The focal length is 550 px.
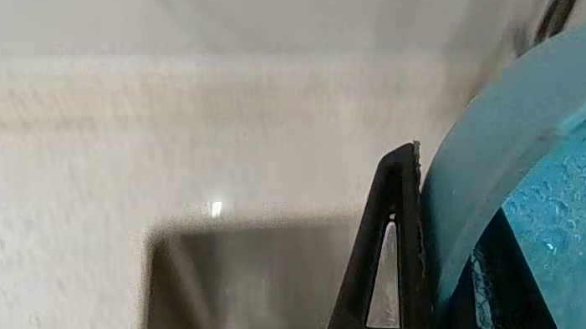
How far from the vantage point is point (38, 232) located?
1.311 feet

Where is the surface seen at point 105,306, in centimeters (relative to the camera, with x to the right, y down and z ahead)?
(-11.8, 9.2, 36.6)

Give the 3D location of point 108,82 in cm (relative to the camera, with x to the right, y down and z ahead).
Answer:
(-14.4, -6.5, 46.1)

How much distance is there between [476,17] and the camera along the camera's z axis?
0.435 meters

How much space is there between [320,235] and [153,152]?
5.73 inches

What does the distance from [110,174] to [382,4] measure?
245 mm

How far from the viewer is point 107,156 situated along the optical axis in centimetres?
44.1

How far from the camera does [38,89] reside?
462 mm

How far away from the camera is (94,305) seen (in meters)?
0.366

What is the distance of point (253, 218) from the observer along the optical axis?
1.322 feet

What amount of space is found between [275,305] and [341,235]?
0.362 ft

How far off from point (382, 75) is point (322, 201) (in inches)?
5.20

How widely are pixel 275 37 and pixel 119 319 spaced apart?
0.787ft

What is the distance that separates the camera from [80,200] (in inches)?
16.38

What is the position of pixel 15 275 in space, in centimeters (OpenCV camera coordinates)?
(-17.9, 7.3, 37.9)

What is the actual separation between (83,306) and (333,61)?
0.265 m

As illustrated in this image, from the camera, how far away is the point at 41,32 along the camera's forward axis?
44.0cm

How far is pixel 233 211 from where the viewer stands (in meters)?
0.409
